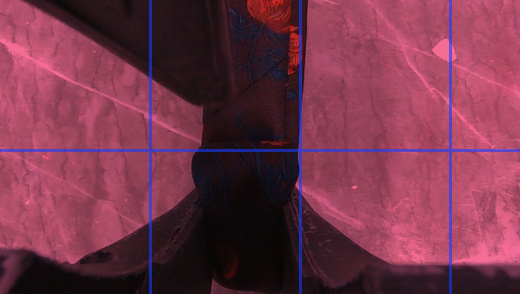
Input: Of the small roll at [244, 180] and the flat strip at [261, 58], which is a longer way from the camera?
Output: the flat strip
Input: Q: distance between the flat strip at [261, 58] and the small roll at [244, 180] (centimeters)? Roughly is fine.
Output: approximately 5 cm
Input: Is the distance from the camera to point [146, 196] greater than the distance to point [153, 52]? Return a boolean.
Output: true
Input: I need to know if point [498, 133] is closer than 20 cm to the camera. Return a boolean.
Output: true
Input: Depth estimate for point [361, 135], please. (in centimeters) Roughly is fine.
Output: approximately 16 cm
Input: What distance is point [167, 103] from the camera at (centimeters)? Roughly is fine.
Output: approximately 16 cm
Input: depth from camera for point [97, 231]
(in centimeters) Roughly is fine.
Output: approximately 16 cm
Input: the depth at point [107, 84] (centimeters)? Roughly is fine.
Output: approximately 17 cm
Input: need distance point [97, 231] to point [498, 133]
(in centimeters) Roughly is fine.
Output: approximately 17 cm
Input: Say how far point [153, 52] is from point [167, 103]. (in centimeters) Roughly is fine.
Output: approximately 7 cm
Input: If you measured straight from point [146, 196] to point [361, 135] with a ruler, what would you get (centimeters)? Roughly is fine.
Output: approximately 9 cm
